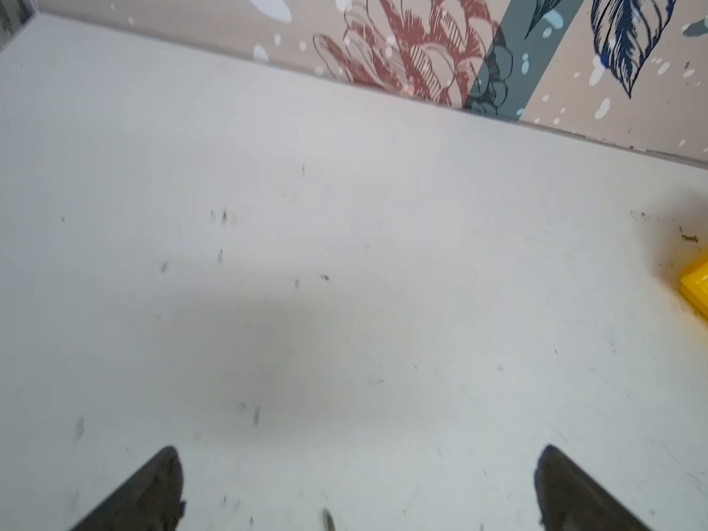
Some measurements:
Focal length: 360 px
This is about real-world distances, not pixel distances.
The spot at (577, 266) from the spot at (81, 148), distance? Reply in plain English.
The distance from the spot at (577, 266) to the spot at (81, 148) is 47.9 cm.
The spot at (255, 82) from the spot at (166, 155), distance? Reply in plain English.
The Euclidean distance from the spot at (255, 82) to the spot at (166, 155) measures 13.9 cm.
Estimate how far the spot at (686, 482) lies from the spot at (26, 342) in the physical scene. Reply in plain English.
distance from the spot at (26, 342) to the spot at (686, 482) is roughly 47.8 cm
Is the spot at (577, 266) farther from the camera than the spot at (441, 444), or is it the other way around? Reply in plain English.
Of the spot at (577, 266) and the spot at (441, 444), the one with the larger depth is the spot at (577, 266).
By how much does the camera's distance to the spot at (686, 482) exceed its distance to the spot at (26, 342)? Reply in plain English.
The depth gap between the spot at (26, 342) and the farther spot at (686, 482) is 5.3 cm.
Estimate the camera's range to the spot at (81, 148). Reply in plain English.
The spot at (81, 148) lies at roughly 30.7 cm from the camera.
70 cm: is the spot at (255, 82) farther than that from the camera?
No
